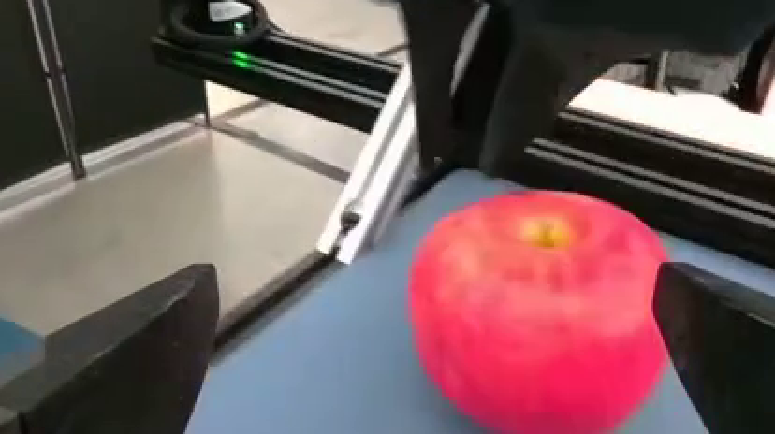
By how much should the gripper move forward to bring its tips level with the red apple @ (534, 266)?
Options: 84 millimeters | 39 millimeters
39 millimeters

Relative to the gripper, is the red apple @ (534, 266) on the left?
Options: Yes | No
No

